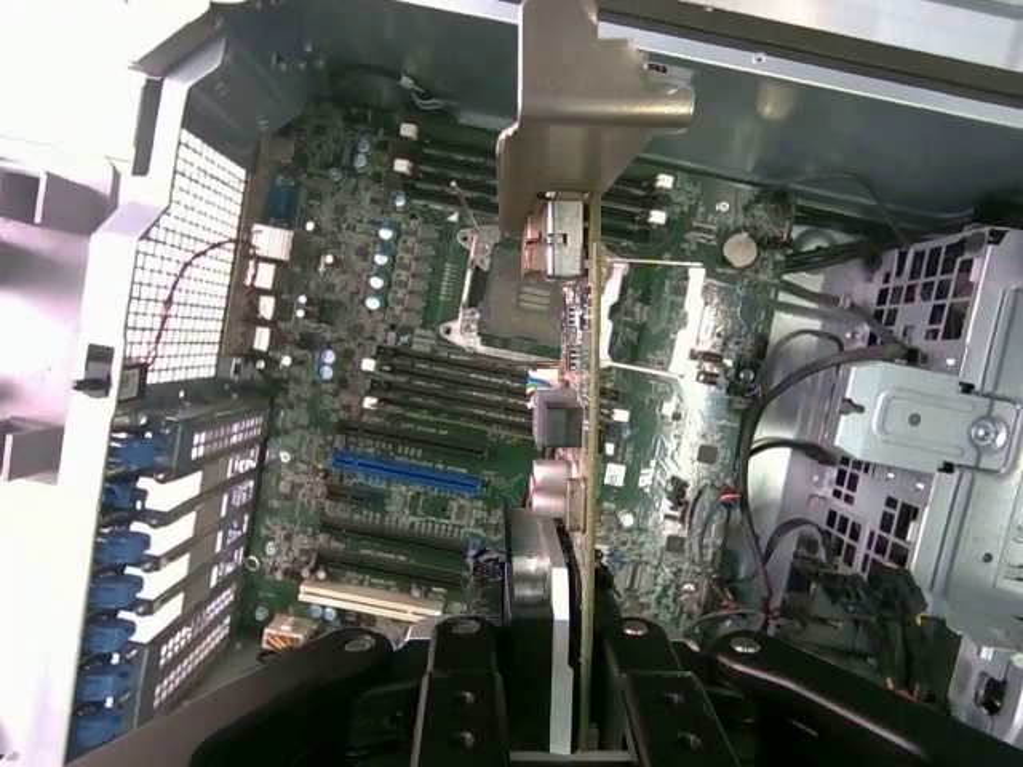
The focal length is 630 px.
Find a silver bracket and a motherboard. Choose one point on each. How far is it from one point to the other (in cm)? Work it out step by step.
Silver bracket: at (903, 416), depth ≈ 29.7 cm
Motherboard: at (413, 331), depth ≈ 37.4 cm
Offset in the image plane ≈ 24.9 cm
Depth offset = 37.4 - 29.7 = 7.7 cm
Straight-line distance = √(offset in the image plane² + depth offset²) = √(24.9² + 7.7²) = 26.1 cm
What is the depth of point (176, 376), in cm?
29.8
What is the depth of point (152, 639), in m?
0.282
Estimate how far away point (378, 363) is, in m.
0.370
